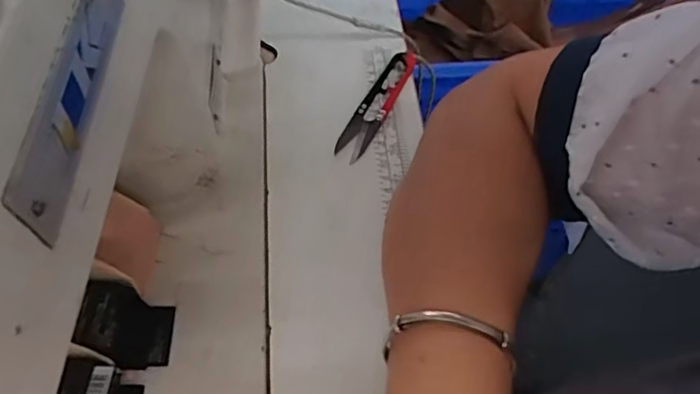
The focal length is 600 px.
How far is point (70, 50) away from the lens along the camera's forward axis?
185 millimetres

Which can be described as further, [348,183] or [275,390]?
[348,183]

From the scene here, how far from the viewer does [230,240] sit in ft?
1.218

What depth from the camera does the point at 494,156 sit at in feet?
1.045

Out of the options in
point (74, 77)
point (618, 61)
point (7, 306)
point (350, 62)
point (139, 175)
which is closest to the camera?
point (7, 306)

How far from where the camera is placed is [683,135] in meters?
0.272

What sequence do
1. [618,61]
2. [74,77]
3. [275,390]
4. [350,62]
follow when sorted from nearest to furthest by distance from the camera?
[74,77] → [618,61] → [275,390] → [350,62]

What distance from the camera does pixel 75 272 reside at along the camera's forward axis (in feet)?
0.587

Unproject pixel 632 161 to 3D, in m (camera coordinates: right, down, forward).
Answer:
(0.138, -0.017, 0.293)

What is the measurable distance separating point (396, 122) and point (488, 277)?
0.161 metres

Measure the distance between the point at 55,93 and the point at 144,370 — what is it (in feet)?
0.638

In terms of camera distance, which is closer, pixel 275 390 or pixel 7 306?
pixel 7 306

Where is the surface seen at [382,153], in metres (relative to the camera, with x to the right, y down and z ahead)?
(0.022, -0.030, 0.411)

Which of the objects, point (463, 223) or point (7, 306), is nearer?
point (7, 306)

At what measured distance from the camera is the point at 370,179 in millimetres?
398

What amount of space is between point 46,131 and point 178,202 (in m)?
0.215

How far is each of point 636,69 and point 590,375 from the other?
12.54 inches

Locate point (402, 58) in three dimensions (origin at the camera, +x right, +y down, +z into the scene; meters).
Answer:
(0.040, -0.104, 0.453)

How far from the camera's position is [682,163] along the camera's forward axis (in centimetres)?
27.8

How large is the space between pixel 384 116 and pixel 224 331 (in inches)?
7.22

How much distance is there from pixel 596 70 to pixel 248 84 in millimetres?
243

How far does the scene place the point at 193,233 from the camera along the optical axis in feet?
1.230

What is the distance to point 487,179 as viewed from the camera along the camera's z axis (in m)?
0.314
